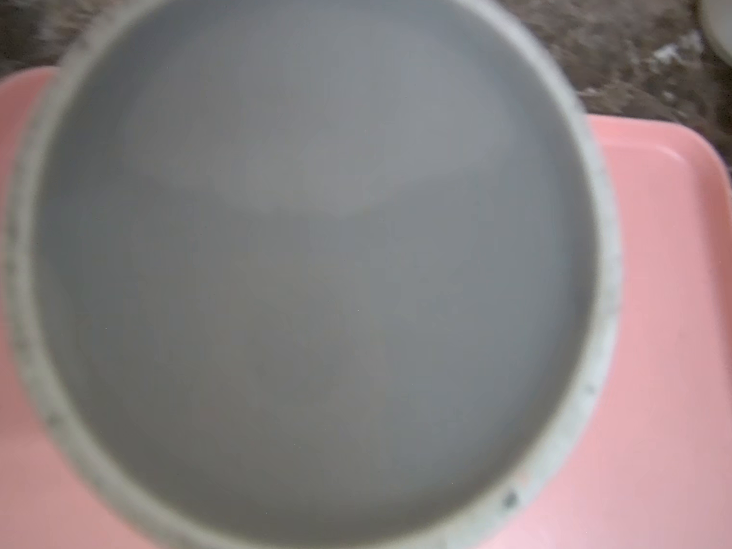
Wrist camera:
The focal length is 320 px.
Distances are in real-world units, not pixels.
[request] How far is the spot at (673, 177) from the spot at (692, 467)? Reply in plain English.
[reply] The estimated distance from the spot at (692, 467) to the spot at (673, 177) is 15 centimetres.
[request] Quick one: depth of the spot at (389, 498)? Reply in plain English.
[reply] The distance between the lens and the spot at (389, 498) is 8 centimetres.
[request] What is the depth value of the spot at (641, 302)? Reply in plain English.
[reply] The spot at (641, 302) has a depth from the camera of 19 centimetres.
[request] What depth would a depth sensor at the camera report for the spot at (615, 169)? Reply in plain English.
[reply] The distance between the lens and the spot at (615, 169) is 20 centimetres.
